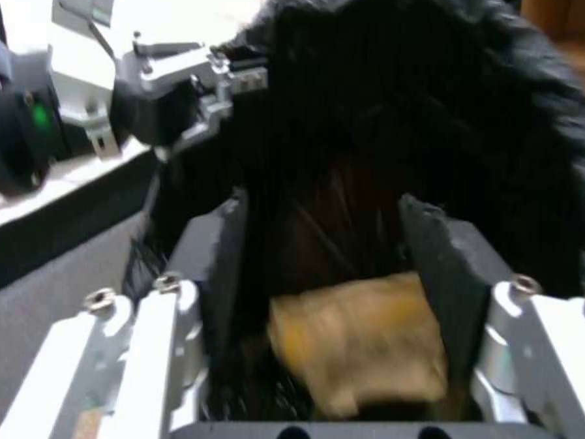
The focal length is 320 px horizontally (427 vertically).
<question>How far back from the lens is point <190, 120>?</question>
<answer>21.9 cm</answer>
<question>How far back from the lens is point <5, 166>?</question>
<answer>18.5 cm</answer>
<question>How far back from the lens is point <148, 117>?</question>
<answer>20.0 cm</answer>
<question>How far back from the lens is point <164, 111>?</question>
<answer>20.3 cm</answer>
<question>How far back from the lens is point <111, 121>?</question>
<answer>20.5 cm</answer>
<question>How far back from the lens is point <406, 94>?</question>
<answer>23.6 cm</answer>
